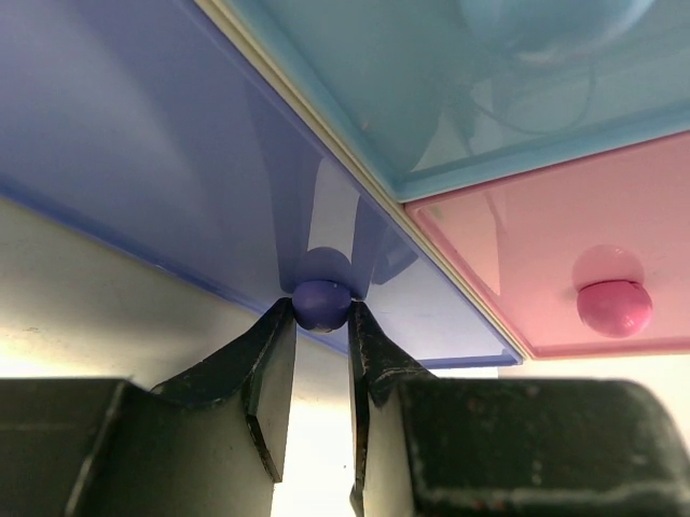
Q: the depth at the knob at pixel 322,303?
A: approx. 131 millimeters
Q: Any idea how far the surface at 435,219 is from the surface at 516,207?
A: approx. 19 millimeters
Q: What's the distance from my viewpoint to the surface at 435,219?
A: approx. 103 millimeters
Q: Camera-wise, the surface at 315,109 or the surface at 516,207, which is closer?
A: the surface at 315,109
